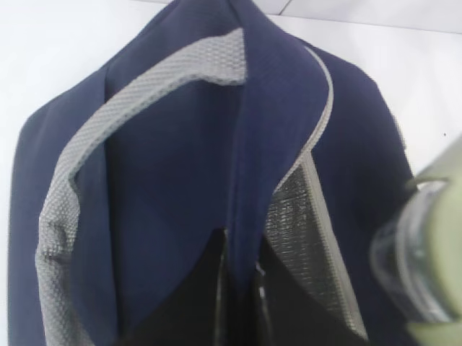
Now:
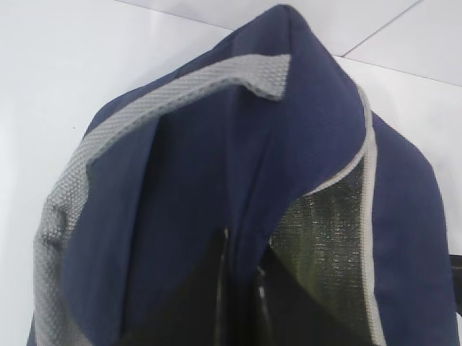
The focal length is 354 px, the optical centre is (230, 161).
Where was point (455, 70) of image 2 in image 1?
[406, 10]
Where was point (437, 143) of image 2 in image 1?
[398, 89]
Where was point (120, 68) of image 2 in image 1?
[28, 58]
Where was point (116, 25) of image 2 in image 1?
[19, 13]
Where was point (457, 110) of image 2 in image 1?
[417, 53]
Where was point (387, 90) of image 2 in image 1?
[336, 42]
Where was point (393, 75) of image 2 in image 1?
[342, 25]
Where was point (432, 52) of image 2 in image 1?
out of view
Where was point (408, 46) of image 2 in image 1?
out of view
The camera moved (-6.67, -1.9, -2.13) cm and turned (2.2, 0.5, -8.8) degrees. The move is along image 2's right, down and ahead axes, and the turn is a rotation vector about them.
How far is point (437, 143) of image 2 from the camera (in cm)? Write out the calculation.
In image 1: (398, 89)
Lens distortion: small
With the camera's turn undone = (398, 89) rotated by (-2.2, -0.5, 8.8) degrees = (401, 129)
Disparity in x = 401 - 437 = -36 px
Pixels from centre = 401 - 230 = 171 px
Depth = (focal length · move right - pixels from centre · move ahead) / disparity = (354 · (-6.67) - 171 · (-2.13)) / (-36) = (-2361.18 - (-364.23)) / (-36) = -1996.95 / (-36) = 55.5 cm
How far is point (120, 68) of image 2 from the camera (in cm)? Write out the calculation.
In image 1: (28, 58)
Lens distortion: small
With the camera's turn undone = (28, 58) rotated by (-2.2, -0.5, 8.8) degrees = (43, 43)
Disparity in x = 43 - 120 = -77 px
Pixels from centre = 43 - 230 = -187 px
Depth = (focal length · move right - pixels from centre · move ahead) / disparity = (354 · (-6.67) - (-187) · (-2.13)) / (-77) = (-2361.18 - 398.31) / (-77) = -2759.49 / (-77) = 35.8 cm
